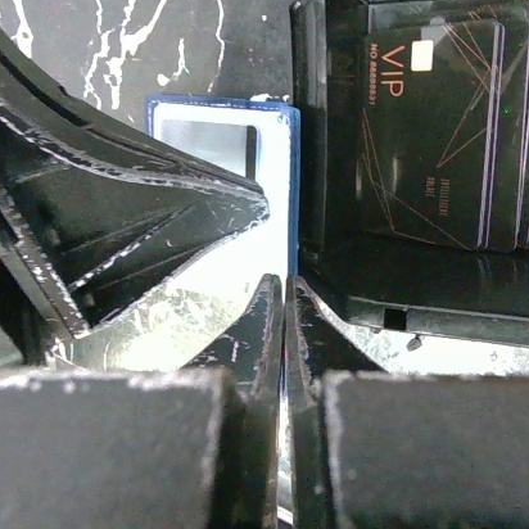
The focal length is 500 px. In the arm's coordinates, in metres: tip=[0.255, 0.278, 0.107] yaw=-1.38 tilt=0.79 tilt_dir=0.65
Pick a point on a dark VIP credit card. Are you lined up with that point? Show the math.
Dark VIP credit card: pixel (430, 76)
Going straight down, the gripper lands at: (332, 260)
Error right in the image: about 0.027 m
Error up in the image: about 0.068 m
Image right, in the arm's axes = (cos(yaw), sin(yaw)) = (cos(-1.38), sin(-1.38)) = (0.190, -0.982)
Image up, in the arm's axes = (-sin(yaw), cos(yaw)) = (0.982, 0.190)
Move = error right * image right + error up * image up = 0.027 * (0.190, -0.982) + 0.068 * (0.982, 0.190) = (0.072, -0.014) m
Goal = tip + move = (0.255, 0.278) + (0.072, -0.014) = (0.327, 0.264) m
Length of the move = sqrt(0.072^2 + (-0.014)^2) = 0.073 m
Lined up (within 0.02 m)? 0.073 >= 0.02, so no
